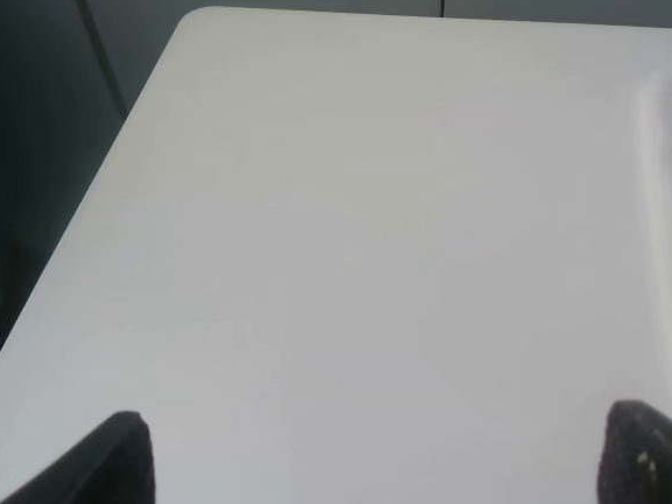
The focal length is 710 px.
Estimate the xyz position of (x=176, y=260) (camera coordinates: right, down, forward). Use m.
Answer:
(-0.109, 0.006, 0.488)

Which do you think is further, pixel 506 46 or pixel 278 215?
pixel 506 46

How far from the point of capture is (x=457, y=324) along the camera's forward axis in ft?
1.455

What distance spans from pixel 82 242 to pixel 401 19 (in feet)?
1.184

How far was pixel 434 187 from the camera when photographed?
52.4 cm

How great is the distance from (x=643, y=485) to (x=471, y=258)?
1.260 ft

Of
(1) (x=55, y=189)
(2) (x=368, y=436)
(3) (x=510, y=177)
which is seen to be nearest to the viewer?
(2) (x=368, y=436)

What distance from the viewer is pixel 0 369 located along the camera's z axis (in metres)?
0.437

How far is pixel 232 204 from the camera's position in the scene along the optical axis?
520 millimetres

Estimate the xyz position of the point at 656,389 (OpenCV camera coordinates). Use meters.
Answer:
(0.184, 0.079, 0.410)

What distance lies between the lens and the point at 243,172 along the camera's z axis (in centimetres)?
54.3

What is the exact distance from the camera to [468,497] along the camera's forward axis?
0.372 metres

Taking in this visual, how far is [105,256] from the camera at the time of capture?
1.616 feet

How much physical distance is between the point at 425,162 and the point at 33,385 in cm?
31.1

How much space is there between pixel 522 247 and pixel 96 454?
41.8cm

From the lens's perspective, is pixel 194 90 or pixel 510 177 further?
pixel 194 90

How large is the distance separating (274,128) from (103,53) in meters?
0.399

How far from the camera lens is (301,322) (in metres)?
0.450

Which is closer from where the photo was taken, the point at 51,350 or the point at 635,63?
the point at 51,350

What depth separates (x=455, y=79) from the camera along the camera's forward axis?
0.607m

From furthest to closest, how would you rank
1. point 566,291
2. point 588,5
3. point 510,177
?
point 588,5 > point 510,177 > point 566,291

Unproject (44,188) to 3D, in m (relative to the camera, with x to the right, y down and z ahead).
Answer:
(-0.441, -0.096, 1.088)

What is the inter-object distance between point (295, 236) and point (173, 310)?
0.324 feet
